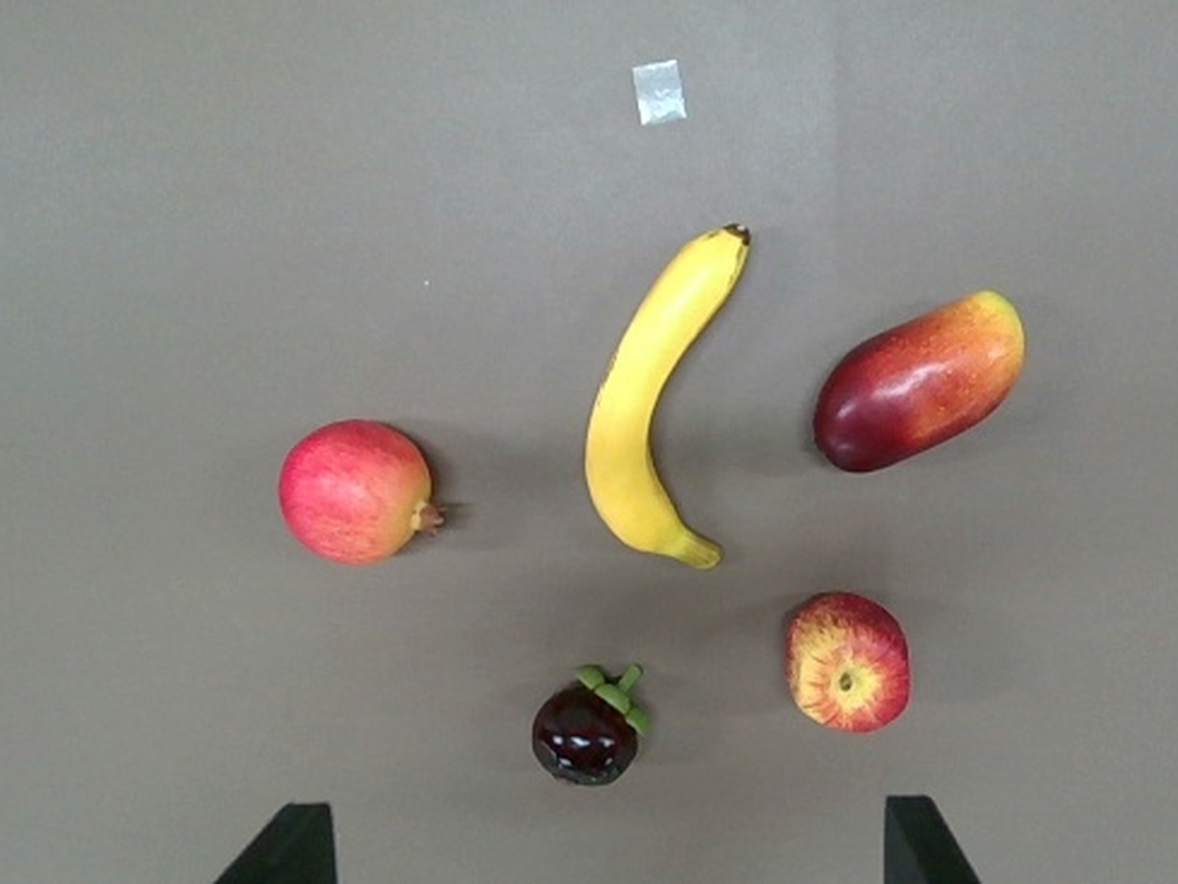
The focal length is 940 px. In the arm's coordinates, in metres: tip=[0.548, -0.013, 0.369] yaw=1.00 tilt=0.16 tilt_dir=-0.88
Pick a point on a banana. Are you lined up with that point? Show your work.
Banana: pixel (649, 396)
Spot straight below the gripper: (689, 417)
Gap right in the image ≈ -0.020 m
Gap up in the image ≈ 0.018 m
Image right, in the arm's axes = (cos(yaw), sin(yaw)) = (cos(1.00), sin(1.00)) = (0.540, 0.841)
Image up, in the arm's axes = (-sin(yaw), cos(yaw)) = (-0.841, 0.540)
Move = gap right × image right + gap up × image up = -0.020 × (0.540, 0.841) + 0.018 × (-0.841, 0.540) = (-0.026, -0.007) m
Target = tip + move = (0.548, -0.013) + (-0.026, -0.007) = (0.522, -0.020) m
Length of the move = √((-0.026)² + (-0.007)²) = 0.027 m
Lined up (within 0.02 m)? 0.027 ≥ 0.02, so no
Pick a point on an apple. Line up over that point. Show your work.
Apple: pixel (849, 661)
Spot straight below the gripper: (689, 417)
Gap right in the image ≈ 0.084 m
Gap up in the image ≈ -0.120 m
Image right, in the arm's axes = (cos(yaw), sin(yaw)) = (cos(1.00), sin(1.00)) = (0.540, 0.841)
Image up, in the arm's axes = (-sin(yaw), cos(yaw)) = (-0.841, 0.540)
Move = gap right × image right + gap up × image up = 0.084 × (0.540, 0.841) + (-0.120) × (-0.841, 0.540) = (0.146, 0.006) m
Target = tip + move = (0.548, -0.013) + (0.146, 0.006) = (0.694, -0.007) m
Length of the move = √(0.146² + 0.006²) = 0.146 m
Already lined up (within 0.02 m)? 0.146 ≥ 0.02, so no
